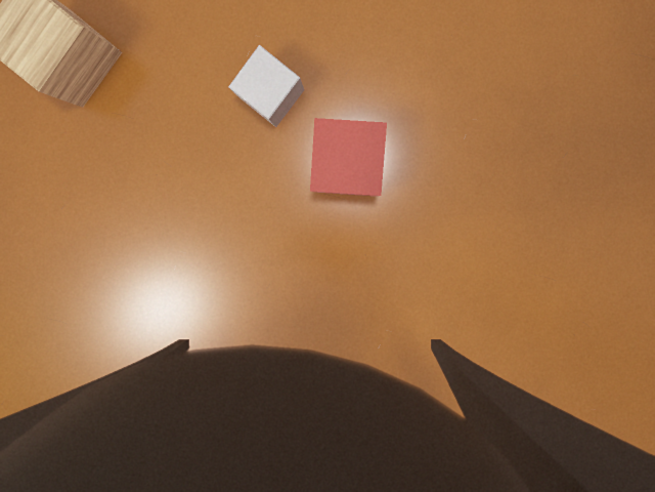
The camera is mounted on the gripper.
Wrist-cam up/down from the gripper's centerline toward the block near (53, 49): up
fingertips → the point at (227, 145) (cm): 17.9
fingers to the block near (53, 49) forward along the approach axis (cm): 10.0
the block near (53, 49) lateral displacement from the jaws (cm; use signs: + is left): 15.0
